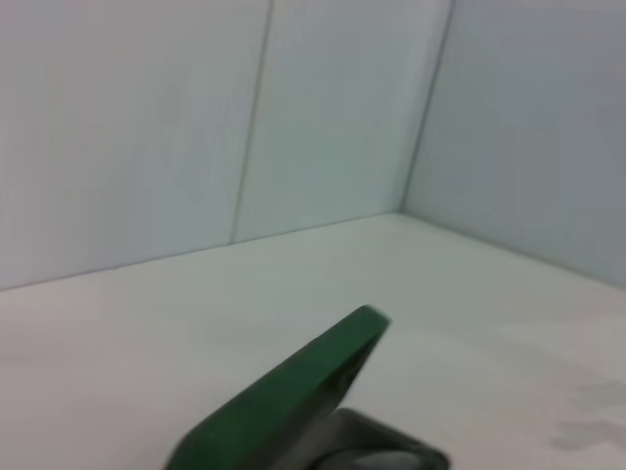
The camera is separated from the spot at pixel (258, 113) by 21.9in.
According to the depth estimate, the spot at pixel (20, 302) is 15.6in from the camera.
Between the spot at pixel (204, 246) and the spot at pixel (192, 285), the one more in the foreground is the spot at pixel (192, 285).
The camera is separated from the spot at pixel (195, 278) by 19.4in.
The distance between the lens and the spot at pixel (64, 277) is 17.3in.
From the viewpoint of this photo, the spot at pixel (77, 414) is 11.8in away.
